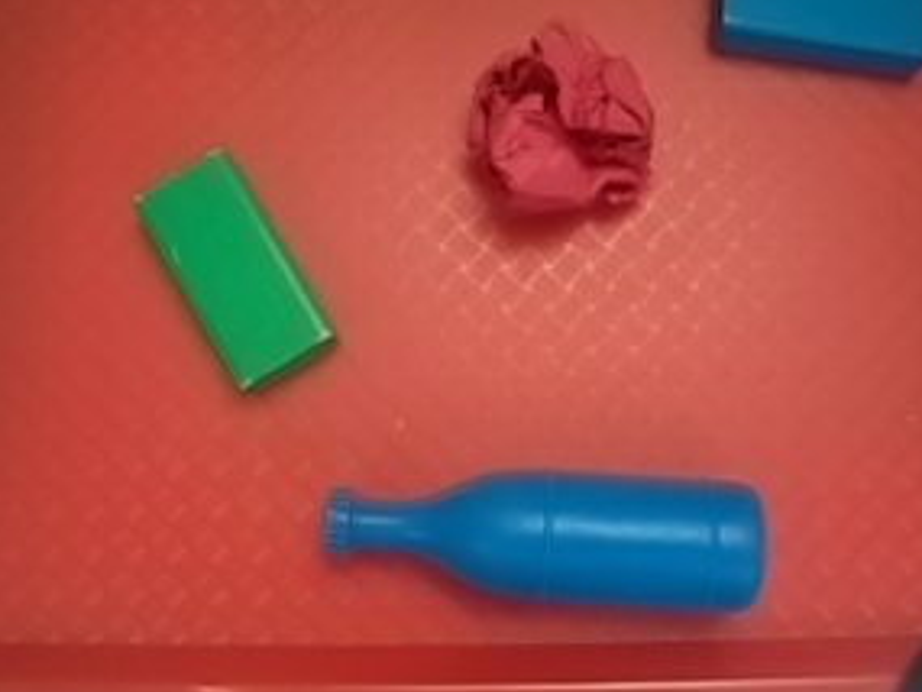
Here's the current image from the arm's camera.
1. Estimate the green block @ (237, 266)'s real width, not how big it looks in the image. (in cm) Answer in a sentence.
The real-world width of the green block @ (237, 266) is close to 2.9 cm.
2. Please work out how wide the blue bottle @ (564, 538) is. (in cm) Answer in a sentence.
The physical width of the blue bottle @ (564, 538) comes out to 3.2 cm.
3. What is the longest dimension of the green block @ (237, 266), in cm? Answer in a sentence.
In real life, the green block @ (237, 266) is about 6.1 cm long.
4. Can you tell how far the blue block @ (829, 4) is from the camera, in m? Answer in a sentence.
The blue block @ (829, 4) sits 0.290 m from the camera.
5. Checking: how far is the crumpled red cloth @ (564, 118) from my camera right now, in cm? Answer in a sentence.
Seen from the camera, the crumpled red cloth @ (564, 118) lies at a depth of 26.1 cm.
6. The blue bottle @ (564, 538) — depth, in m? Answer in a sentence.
The z-distance from the camera to the blue bottle @ (564, 538) is 0.259 m.
